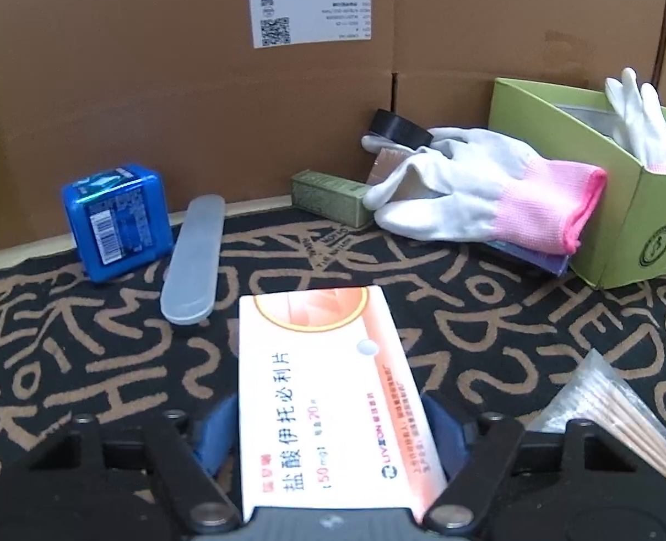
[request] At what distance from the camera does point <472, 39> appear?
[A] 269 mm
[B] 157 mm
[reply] [A] 269 mm
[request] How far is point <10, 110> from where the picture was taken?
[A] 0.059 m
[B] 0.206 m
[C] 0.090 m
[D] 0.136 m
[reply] [B] 0.206 m
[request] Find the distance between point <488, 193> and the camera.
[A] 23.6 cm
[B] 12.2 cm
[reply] [A] 23.6 cm
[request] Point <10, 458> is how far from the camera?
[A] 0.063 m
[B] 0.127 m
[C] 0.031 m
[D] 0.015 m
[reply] [B] 0.127 m
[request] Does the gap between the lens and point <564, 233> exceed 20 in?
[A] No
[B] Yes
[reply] [A] No
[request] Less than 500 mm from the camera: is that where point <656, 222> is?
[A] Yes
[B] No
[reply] [A] Yes
